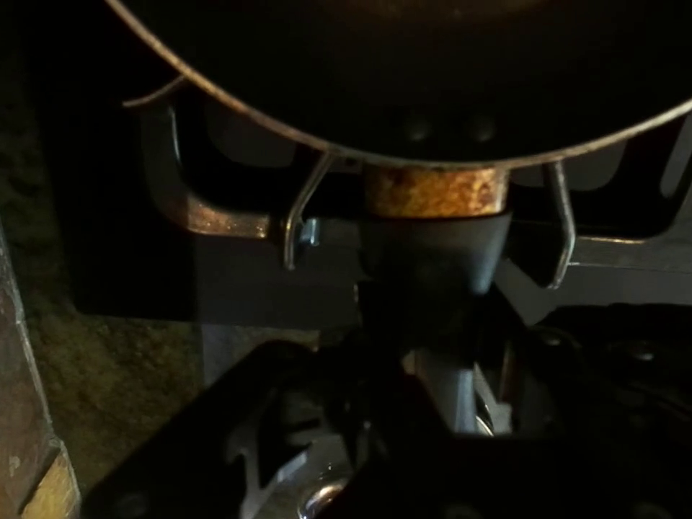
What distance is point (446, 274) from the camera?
0.143 meters

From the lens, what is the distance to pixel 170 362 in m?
0.294

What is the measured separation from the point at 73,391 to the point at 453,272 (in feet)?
0.851

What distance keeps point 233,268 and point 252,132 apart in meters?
0.066

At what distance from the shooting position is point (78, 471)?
0.340 metres

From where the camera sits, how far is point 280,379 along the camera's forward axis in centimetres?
10.8

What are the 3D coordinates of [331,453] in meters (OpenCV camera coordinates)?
(-0.009, 0.116, 0.315)

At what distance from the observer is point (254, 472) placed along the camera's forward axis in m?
0.101

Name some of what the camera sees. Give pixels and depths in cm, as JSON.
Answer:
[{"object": "grey metal grates", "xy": [646, 256], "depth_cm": 22.7}, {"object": "rusty orange-brown collar", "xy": [437, 193], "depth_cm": 13.5}, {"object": "short dark tapered handle", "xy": [431, 249], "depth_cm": 13.9}]

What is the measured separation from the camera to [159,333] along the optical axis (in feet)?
0.931

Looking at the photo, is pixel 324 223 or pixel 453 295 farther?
pixel 324 223

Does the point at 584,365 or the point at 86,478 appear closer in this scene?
the point at 584,365

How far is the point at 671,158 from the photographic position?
0.243 meters

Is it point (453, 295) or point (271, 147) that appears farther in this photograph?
point (271, 147)

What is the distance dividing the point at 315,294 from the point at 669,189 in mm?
165

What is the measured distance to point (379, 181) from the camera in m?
0.138

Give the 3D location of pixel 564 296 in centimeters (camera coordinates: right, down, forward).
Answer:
(11.6, 2.0, 28.5)

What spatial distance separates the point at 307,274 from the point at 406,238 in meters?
0.126
